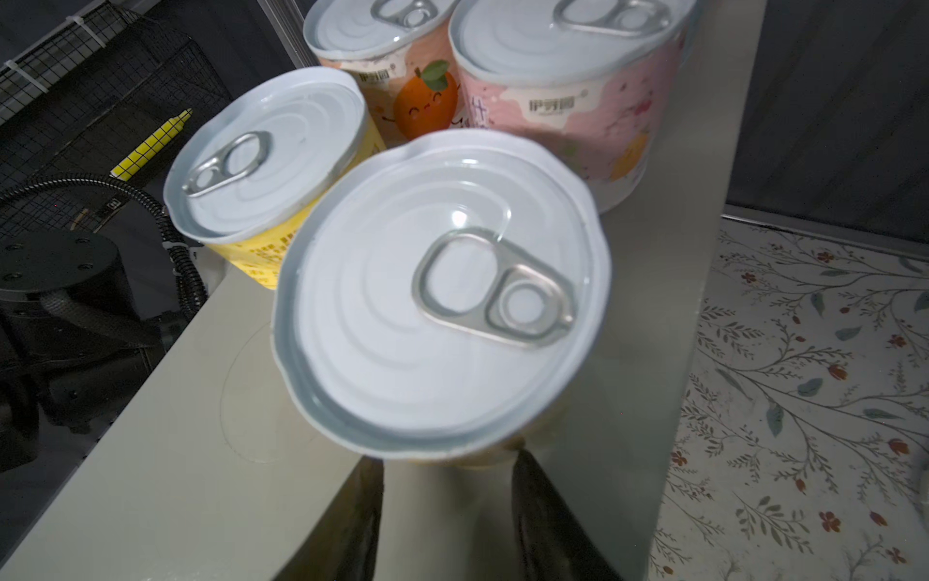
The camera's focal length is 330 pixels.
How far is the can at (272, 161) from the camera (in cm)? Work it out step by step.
Physical span ≈ 7.3 cm
Edges: (207, 245), (343, 72)
Span in the image = √((343 − 207)² + (245 − 72)²) = 220 px
Depth = focal length × physical span / span in the image = 330 × 7.3 / 220 = 10.9 cm
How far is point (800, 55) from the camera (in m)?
0.341
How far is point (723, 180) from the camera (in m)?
0.130
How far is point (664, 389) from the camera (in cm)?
10.3
